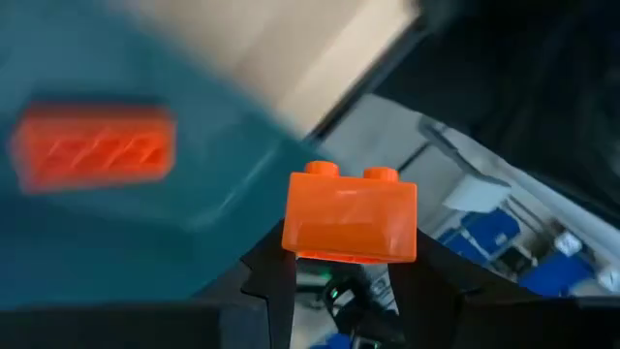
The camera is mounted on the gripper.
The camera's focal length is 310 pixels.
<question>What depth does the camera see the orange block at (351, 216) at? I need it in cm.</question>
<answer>7.4 cm</answer>
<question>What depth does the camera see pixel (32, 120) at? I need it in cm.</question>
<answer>15.5 cm</answer>
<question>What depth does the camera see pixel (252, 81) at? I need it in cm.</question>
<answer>22.1 cm</answer>
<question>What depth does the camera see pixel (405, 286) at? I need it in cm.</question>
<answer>8.2 cm</answer>
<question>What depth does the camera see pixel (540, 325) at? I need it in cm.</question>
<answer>3.9 cm</answer>
